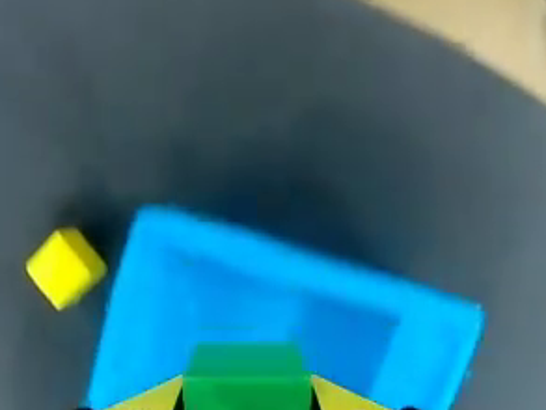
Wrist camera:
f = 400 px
* **dist the surface at (341, 19) to the surface at (32, 381):** 0.322 metres
* **point-to-point distance the surface at (313, 310)–the surface at (518, 362):** 0.179 metres
* **estimated 3D distance, the surface at (118, 314) to the surface at (351, 172):** 0.154 metres
* **the surface at (313, 310) depth from viewpoint:** 0.225 metres
* **estimated depth of the surface at (118, 314):** 0.154 metres
* **the surface at (140, 105) z-depth:** 0.226 metres
* **the surface at (341, 19) camera depth:** 0.239 metres
